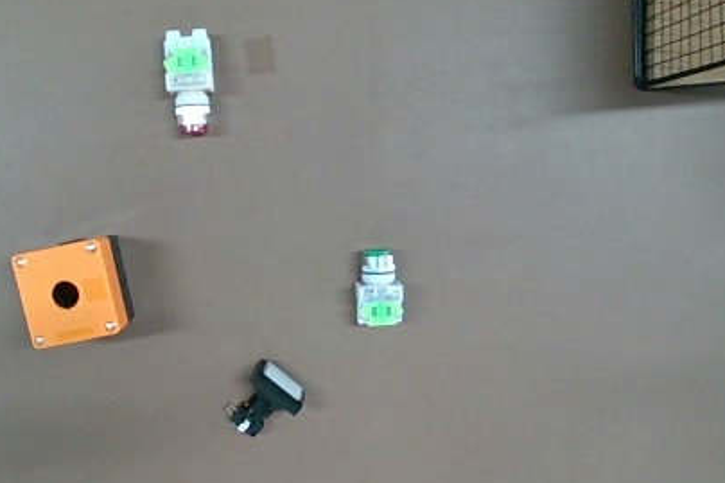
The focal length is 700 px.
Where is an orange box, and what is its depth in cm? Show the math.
Position in the image: (72, 282)
Edges: (22, 303), (124, 281)
Span in pixels = sqrt((124 - 22)^2 + (303 - 281)^2) = 104 px
Real span ≈ 8.1 cm
Distance from the camera = focal length * real span / span in pixels = 700 * 8.1 / 104 = 54.5 cm
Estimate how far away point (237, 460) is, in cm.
62.9
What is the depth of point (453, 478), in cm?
63.5
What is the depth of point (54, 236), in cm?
60.0
